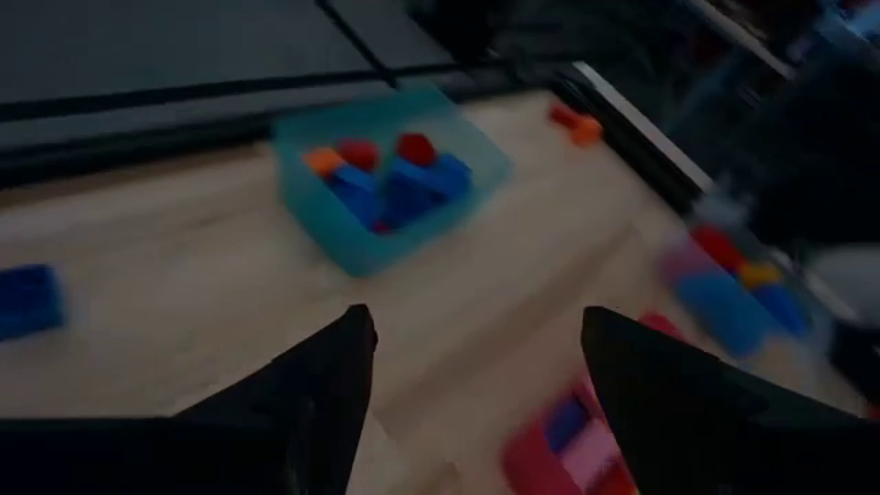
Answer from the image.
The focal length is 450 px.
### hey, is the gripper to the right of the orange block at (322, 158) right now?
yes

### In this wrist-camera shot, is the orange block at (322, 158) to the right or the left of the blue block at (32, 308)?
right

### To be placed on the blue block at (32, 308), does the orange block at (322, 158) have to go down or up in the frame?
down

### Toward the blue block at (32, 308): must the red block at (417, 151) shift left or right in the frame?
left

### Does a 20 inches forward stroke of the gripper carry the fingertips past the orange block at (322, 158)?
yes

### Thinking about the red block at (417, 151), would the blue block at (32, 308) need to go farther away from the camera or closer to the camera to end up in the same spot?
farther

